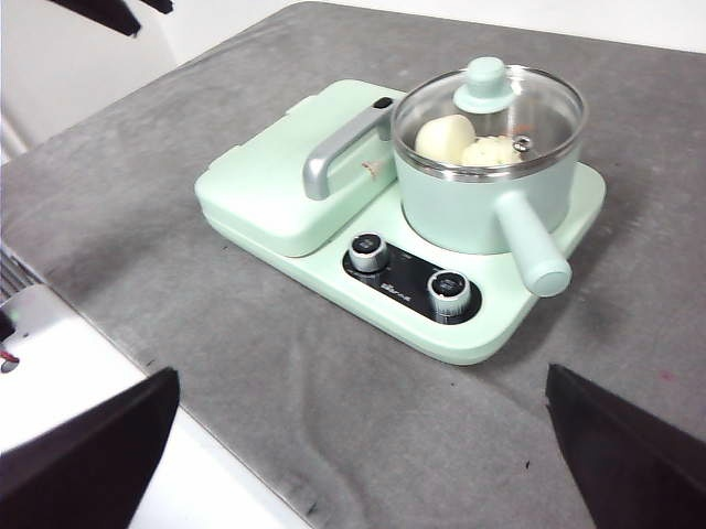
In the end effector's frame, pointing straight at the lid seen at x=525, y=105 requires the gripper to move up.
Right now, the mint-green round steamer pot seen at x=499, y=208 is 289 mm from the gripper tips.
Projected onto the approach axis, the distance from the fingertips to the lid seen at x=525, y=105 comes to 346 mm.
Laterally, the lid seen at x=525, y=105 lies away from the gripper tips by 141 mm to the right.
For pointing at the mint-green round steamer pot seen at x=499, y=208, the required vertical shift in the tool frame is down.
